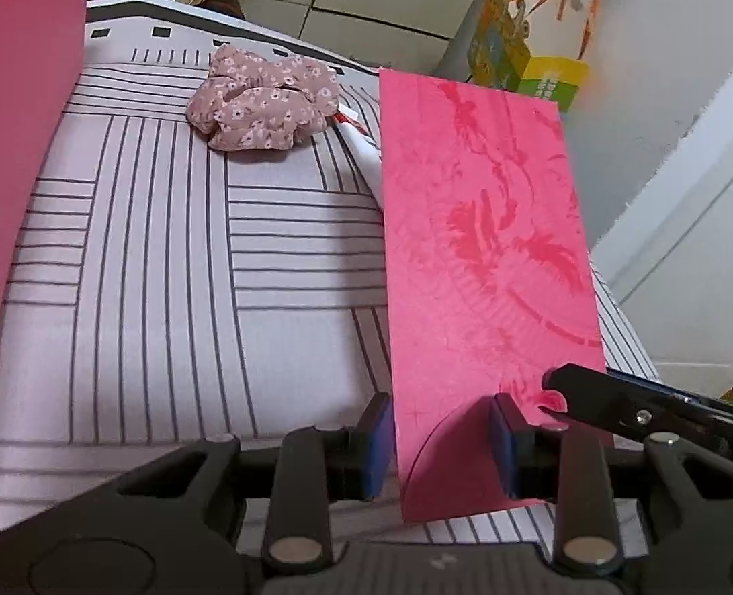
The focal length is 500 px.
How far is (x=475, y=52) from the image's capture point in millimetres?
822

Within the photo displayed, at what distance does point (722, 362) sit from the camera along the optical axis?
108.4cm

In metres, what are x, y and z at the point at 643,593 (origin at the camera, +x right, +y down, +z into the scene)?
(0.033, 0.037, 0.047)

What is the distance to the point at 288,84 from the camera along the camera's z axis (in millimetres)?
257

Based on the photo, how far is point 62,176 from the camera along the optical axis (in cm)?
22.0

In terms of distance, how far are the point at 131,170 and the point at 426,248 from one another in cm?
16.9

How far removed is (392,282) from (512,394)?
0.185 ft

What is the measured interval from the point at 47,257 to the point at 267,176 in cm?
12.8

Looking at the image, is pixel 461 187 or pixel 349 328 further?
pixel 349 328

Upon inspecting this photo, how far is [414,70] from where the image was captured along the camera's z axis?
1.104 metres

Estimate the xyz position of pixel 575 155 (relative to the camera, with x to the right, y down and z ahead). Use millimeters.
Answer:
(320, -223, 709)

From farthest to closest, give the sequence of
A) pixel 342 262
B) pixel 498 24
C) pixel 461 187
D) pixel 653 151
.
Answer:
1. pixel 498 24
2. pixel 653 151
3. pixel 342 262
4. pixel 461 187

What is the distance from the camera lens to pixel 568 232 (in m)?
0.189

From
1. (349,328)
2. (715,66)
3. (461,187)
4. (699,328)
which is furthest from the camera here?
(699,328)

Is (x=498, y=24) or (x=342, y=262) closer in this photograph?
(x=342, y=262)

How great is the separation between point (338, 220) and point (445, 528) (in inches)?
6.50

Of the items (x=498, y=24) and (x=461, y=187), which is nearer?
(x=461, y=187)

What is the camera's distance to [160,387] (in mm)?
179

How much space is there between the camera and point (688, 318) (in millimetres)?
870

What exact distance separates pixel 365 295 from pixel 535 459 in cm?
15.1

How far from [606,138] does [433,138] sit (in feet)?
1.920

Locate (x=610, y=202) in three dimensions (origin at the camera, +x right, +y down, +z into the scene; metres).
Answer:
(0.346, -0.137, 0.648)

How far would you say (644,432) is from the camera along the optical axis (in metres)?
0.135
